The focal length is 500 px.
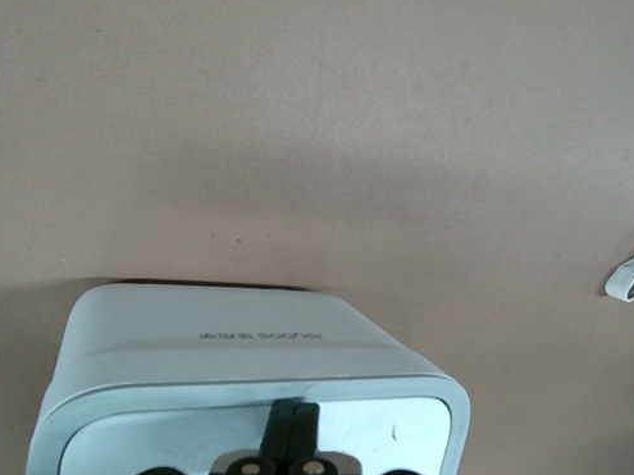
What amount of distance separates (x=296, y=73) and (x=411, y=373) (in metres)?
0.15

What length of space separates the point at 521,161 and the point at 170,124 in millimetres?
213

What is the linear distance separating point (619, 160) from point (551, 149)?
0.217 feet

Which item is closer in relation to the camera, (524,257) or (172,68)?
(172,68)

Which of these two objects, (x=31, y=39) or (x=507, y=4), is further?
(x=507, y=4)

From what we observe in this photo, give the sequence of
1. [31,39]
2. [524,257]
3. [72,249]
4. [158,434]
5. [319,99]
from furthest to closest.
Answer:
1. [524,257]
2. [319,99]
3. [72,249]
4. [31,39]
5. [158,434]

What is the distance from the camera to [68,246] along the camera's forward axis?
0.744 feet

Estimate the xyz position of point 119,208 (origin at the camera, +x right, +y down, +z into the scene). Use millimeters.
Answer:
(-91, -13, 231)

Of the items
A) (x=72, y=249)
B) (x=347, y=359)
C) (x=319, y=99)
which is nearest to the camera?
(x=347, y=359)

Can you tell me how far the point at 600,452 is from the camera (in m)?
0.43

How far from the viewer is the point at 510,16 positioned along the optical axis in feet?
0.94

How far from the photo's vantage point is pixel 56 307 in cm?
23.0

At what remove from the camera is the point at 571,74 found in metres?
0.31

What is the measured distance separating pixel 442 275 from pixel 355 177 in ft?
0.29

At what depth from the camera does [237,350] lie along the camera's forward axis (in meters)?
0.17

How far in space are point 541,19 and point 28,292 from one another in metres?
0.31

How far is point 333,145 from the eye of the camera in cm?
26.3

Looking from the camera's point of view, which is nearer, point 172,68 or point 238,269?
point 172,68

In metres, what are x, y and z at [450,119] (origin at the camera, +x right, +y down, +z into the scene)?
(0.076, -0.067, 0.285)

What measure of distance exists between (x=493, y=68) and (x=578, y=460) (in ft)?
1.13

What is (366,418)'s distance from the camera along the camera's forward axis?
166 millimetres

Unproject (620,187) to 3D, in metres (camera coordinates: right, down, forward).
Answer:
(0.218, -0.036, 0.353)

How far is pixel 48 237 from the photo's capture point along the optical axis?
0.731 feet
